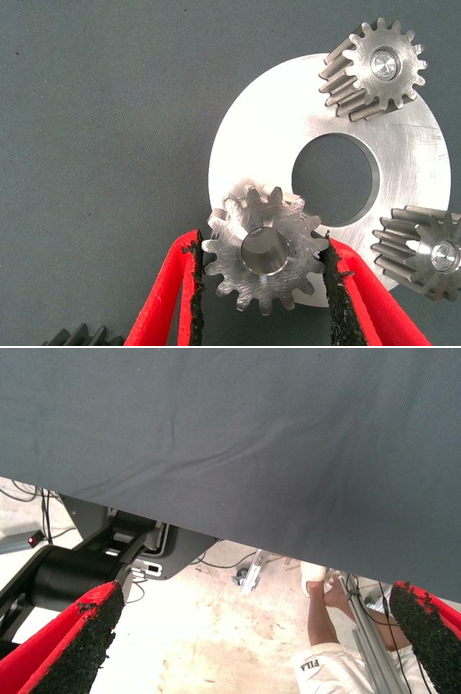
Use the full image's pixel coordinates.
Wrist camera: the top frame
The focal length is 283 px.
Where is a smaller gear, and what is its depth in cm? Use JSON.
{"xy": [264, 256], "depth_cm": 8.9}
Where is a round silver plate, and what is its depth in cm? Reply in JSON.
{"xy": [251, 144], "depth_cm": 14.8}
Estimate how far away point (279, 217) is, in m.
0.088
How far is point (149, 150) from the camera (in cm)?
14.8
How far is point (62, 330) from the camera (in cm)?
14.3
